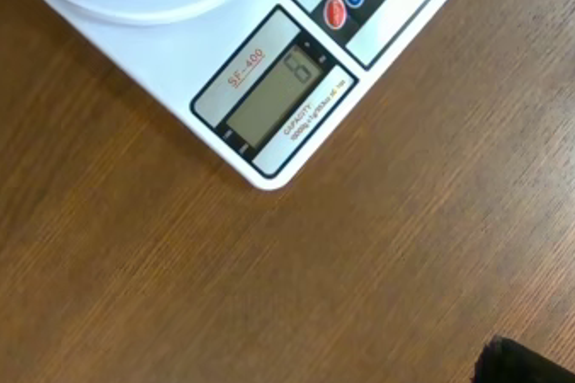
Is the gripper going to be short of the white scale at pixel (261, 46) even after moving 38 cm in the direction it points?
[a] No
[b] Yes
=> [a]
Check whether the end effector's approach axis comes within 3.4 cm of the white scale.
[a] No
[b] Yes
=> [b]
